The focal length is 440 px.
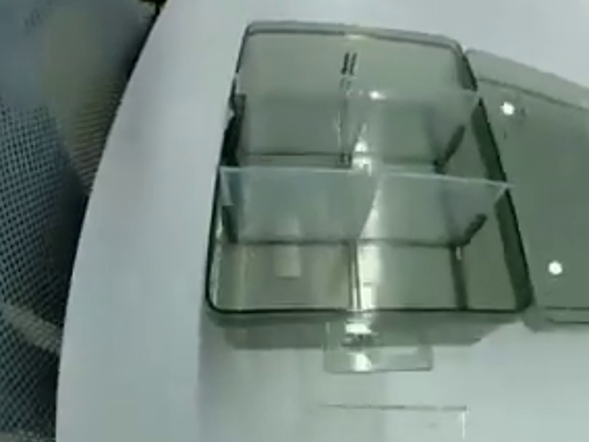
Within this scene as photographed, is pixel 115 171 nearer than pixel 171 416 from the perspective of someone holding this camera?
No

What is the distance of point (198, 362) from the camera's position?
0.173 metres

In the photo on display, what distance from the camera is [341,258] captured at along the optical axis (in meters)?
0.197

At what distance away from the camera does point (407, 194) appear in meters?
0.169

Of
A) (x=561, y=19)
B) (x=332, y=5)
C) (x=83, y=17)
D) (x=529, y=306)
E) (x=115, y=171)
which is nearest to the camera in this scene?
(x=529, y=306)

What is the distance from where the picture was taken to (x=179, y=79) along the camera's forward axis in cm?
26.4

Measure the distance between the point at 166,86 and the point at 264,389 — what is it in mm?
192

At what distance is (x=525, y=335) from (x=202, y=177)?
0.581 feet

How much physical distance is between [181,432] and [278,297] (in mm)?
70

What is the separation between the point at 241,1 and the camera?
0.317m

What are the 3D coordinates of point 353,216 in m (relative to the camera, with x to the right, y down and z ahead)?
(0.025, -0.002, 0.187)

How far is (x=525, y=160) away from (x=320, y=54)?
4.81 inches

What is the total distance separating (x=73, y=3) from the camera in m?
0.247

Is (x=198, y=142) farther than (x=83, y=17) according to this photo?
No

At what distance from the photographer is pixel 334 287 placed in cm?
19.0

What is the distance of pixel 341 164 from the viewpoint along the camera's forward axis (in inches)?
8.88

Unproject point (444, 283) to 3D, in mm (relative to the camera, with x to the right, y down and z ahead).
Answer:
(69, 28, 191)

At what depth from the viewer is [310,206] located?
0.585ft

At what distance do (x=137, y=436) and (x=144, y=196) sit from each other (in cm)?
11.6

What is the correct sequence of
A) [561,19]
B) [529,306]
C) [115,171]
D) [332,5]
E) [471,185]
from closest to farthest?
1. [529,306]
2. [471,185]
3. [115,171]
4. [332,5]
5. [561,19]

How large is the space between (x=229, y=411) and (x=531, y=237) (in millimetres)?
151

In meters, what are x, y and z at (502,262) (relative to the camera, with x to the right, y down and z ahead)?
(0.083, 0.014, 0.161)

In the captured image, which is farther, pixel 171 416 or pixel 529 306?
pixel 171 416
